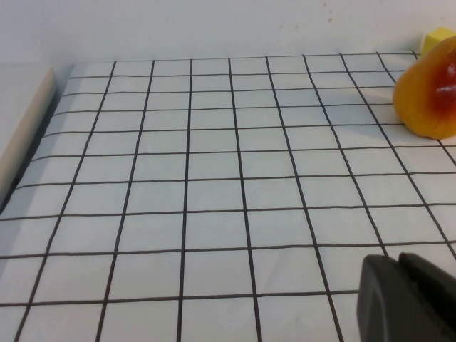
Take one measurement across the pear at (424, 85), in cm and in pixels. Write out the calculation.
True size ≈ 7.9 cm
Opposite edges: (424, 53), (424, 136)
Size in the image = 136 − 53 = 83 px
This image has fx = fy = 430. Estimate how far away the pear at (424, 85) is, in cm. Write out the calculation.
Depth = focal length × true size ÷ size in the image = 430 × 7.9 ÷ 83 = 40.9 cm
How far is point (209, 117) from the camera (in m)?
0.468
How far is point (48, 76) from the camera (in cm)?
54.0
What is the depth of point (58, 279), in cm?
30.4
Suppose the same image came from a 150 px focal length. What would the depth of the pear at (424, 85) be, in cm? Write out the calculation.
Depth = focal length × true size ÷ size in the image = 150 × 7.9 ÷ 83 = 14.3 cm
